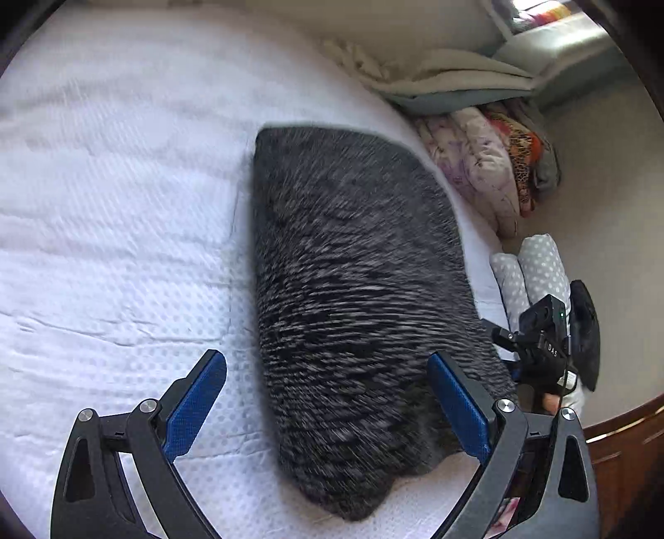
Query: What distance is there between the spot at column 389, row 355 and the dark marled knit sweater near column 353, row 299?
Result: 3.4 cm
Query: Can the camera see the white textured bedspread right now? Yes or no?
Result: Yes
